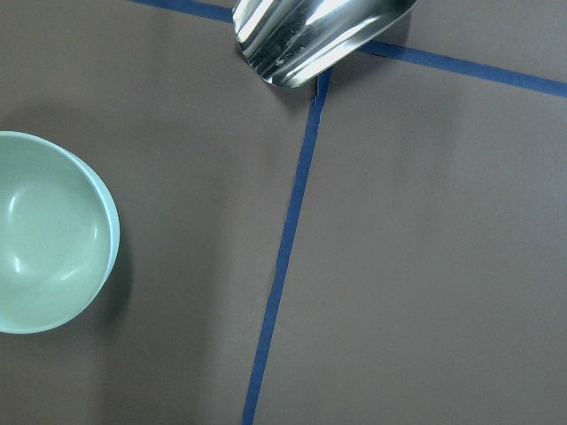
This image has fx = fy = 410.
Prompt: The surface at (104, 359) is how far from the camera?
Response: Approx. 34.5 centimetres.

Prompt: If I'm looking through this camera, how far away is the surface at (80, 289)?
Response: Approx. 31.5 centimetres.

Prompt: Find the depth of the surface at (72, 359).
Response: Approx. 34.5 centimetres.

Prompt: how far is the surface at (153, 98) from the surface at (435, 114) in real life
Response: Approx. 21.9 centimetres.

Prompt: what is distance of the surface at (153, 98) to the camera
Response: Approx. 31.9 centimetres.

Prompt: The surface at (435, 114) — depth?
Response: Approx. 31.7 centimetres.

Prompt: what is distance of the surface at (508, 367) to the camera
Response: Approx. 34.1 centimetres.

